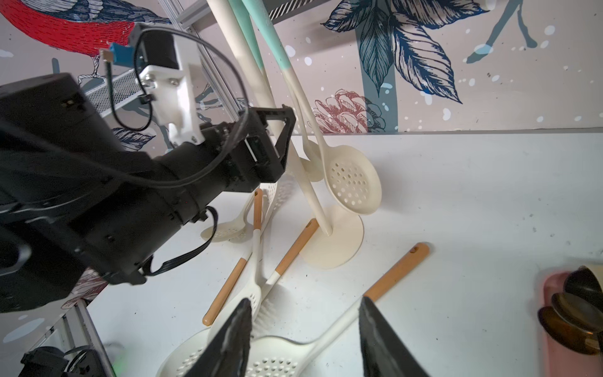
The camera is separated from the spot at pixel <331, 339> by 30.9 centimetres.
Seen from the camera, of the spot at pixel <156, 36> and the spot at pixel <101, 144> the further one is the spot at pixel <156, 36>.
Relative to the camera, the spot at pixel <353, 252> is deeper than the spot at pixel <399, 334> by 9.8 centimetres.
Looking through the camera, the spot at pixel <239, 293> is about 40.3 centimetres away.
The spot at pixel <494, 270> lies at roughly 29.5 centimetres from the camera.
